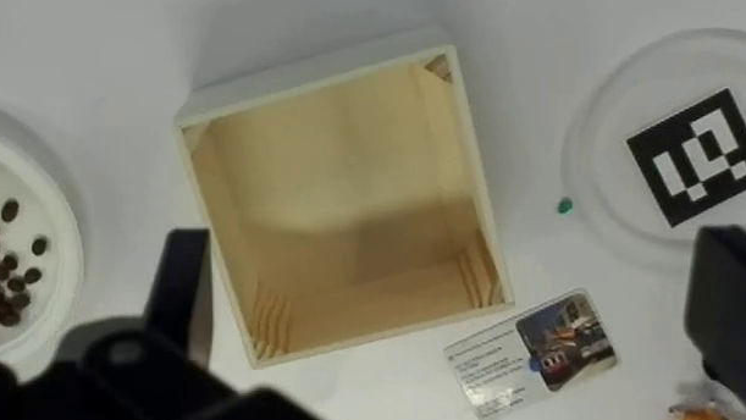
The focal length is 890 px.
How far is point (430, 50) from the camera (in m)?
0.393
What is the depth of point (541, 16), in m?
0.445
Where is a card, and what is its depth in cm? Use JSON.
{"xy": [543, 351], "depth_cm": 49.6}
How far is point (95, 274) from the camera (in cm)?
49.9
